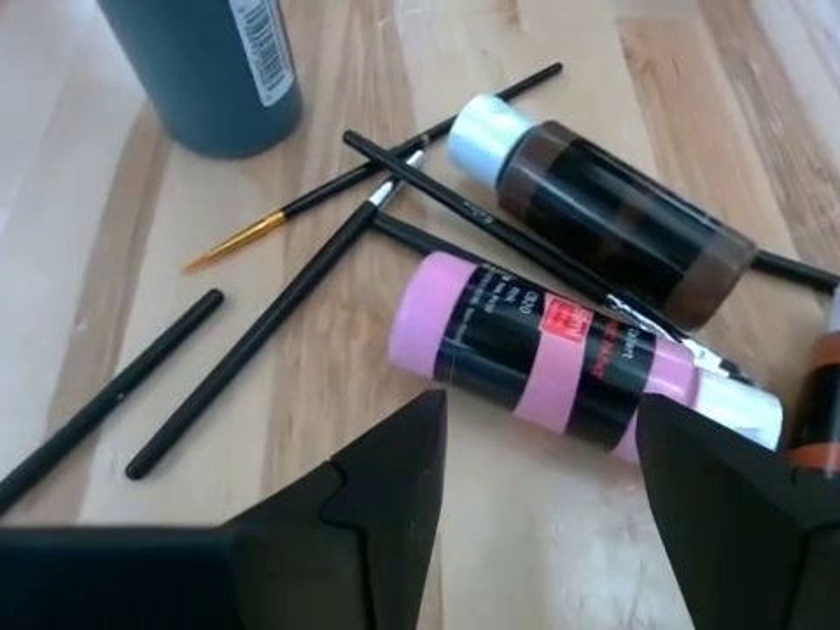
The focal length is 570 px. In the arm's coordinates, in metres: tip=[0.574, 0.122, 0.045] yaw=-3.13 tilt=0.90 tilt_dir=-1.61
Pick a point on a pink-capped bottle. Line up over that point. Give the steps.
Pink-capped bottle: pixel (492, 335)
Spot straight below the gripper: (515, 484)
Offset right in the picture ≈ -0.009 m
Offset up in the picture ≈ 0.028 m
Picture right, in the arm's axes = (cos(yaw), sin(yaw)) = (cos(-3.13), sin(-3.13)) = (-1.000, -0.012)
Picture up, in the arm's axes = (-sin(yaw), cos(yaw)) = (0.012, -1.000)
Move = offset right * picture right + offset up * picture up = -0.009 * (-1.000, -0.012) + 0.028 * (0.012, -1.000) = (0.009, -0.028) m
Target = tip + move = (0.574, 0.122) + (0.009, -0.028) = (0.583, 0.094) m
Length of the move = sqrt(0.009^2 + (-0.028)^2) = 0.029 m
Lined up before moving (within 0.02 m)? 0.029 >= 0.02, so no
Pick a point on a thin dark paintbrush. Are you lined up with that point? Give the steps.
Thin dark paintbrush: pixel (321, 263)
Spot straight below the gripper: (515, 484)
Offset right in the picture ≈ -0.061 m
Offset up in the picture ≈ 0.066 m
Picture right, in the arm's axes = (cos(yaw), sin(yaw)) = (cos(-3.13), sin(-3.13)) = (-1.000, -0.012)
Picture up, in the arm's axes = (-sin(yaw), cos(yaw)) = (0.012, -1.000)
Move = offset right * picture right + offset up * picture up = -0.061 * (-1.000, -0.012) + 0.066 * (0.012, -1.000) = (0.062, -0.065) m
Target = tip + move = (0.574, 0.122) + (0.062, -0.065) = (0.636, 0.057) m
Length of the move = sqrt(0.062^2 + (-0.065)^2) = 0.090 m
Lined up (within 0.02 m)? 0.090 >= 0.02, so no
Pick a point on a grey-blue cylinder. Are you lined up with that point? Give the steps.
Grey-blue cylinder: pixel (207, 51)
Spot straight below the gripper: (515, 484)
Offset right in the picture ≈ -0.094 m
Offset up in the picture ≈ 0.110 m
Picture right, in the arm's axes = (cos(yaw), sin(yaw)) = (cos(-3.13), sin(-3.13)) = (-1.000, -0.012)
Picture up, in the arm's axes = (-sin(yaw), cos(yaw)) = (0.012, -1.000)
Move = offset right * picture right + offset up * picture up = -0.094 * (-1.000, -0.012) + 0.110 * (0.012, -1.000) = (0.095, -0.109) m
Target = tip + move = (0.574, 0.122) + (0.095, -0.109) = (0.669, 0.013) m
Length of the move = sqrt(0.095^2 + (-0.109)^2) = 0.145 m
Lined up (within 0.02 m)? 0.145 >= 0.02, so no
